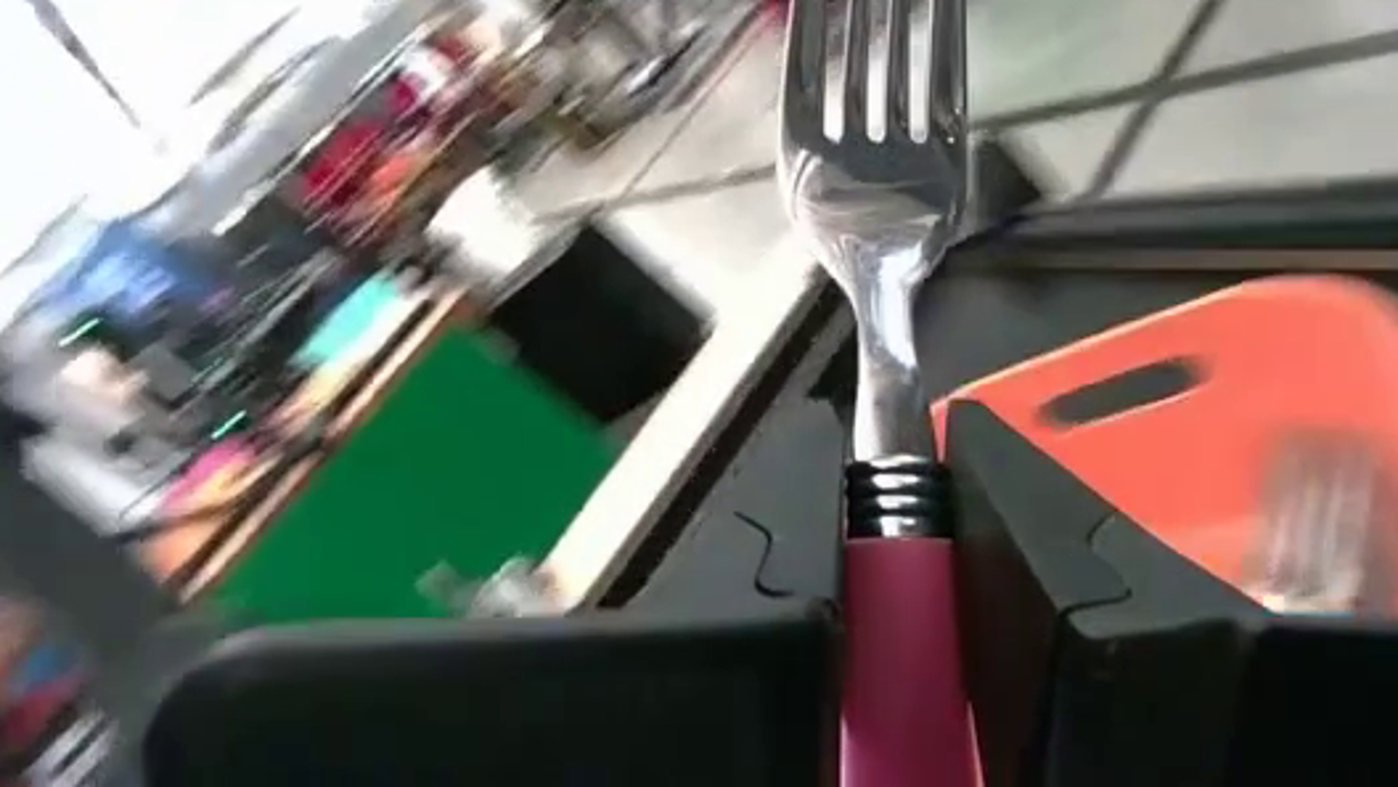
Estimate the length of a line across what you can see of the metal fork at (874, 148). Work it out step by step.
True size ≈ 2.7 cm
Edges: (785, 148), (965, 148)
Size in the image = 965 − 785 = 180 px
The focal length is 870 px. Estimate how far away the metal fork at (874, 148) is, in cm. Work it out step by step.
Depth = focal length × true size ÷ size in the image = 870 × 2.7 ÷ 180 = 13.1 cm
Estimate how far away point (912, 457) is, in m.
0.095
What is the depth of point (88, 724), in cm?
33.4
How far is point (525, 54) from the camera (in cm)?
436.9
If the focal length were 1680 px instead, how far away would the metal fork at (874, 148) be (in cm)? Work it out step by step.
Depth = focal length × true size ÷ size in the image = 1680 × 2.7 ÷ 180 = 25.2 cm
